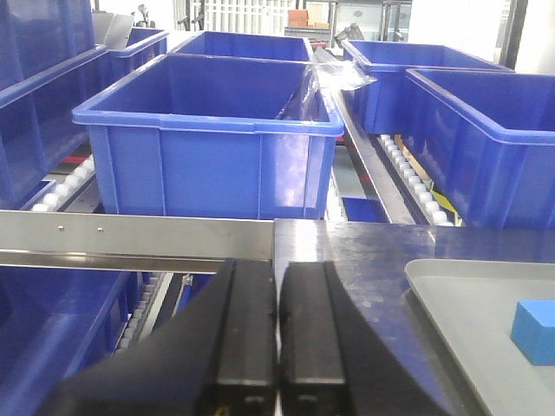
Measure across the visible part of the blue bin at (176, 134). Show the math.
True size ≈ 32.0 cm
Edges: (89, 131), (335, 141)
Size in the image = √((335 − 89)² + (141 − 131)²) = 246 px
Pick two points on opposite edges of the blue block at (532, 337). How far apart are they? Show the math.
True size ≈ 4.7 cm
Edges: (532, 300), (532, 363)
Size in the image = 363 − 300 = 63 px
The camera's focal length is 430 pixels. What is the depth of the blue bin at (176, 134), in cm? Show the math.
Distance = focal length × true size / size in the image = 430 × 32.0 / 246 = 55.9 cm
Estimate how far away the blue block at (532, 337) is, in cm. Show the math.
Distance = focal length × true size / size in the image = 430 × 4.7 / 63 = 32.1 cm
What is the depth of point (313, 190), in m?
0.61
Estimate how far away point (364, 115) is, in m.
1.05
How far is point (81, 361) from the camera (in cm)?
95.2
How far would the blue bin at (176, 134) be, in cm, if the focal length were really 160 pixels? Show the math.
Distance = focal length × true size / size in the image = 160 × 32.0 / 246 = 20.8 cm
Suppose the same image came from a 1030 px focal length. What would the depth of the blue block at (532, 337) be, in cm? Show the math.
Distance = focal length × true size / size in the image = 1030 × 4.7 / 63 = 76.8 cm
